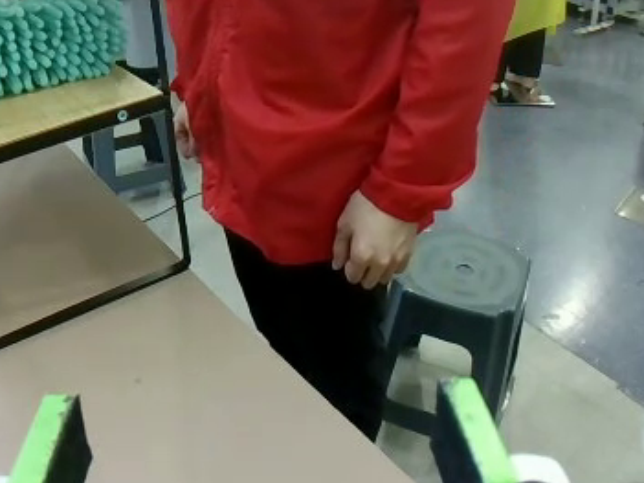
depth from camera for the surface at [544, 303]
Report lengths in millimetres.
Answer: Maybe 1871 millimetres.
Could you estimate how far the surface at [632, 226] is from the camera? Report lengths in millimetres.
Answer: Close to 2212 millimetres.
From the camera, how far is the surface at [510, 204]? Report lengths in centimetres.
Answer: About 233.3 centimetres from the camera.
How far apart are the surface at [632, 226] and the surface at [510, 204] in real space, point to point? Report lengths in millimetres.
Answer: My estimate is 460 millimetres.
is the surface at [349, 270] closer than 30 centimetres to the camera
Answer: no
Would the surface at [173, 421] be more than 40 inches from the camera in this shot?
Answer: no
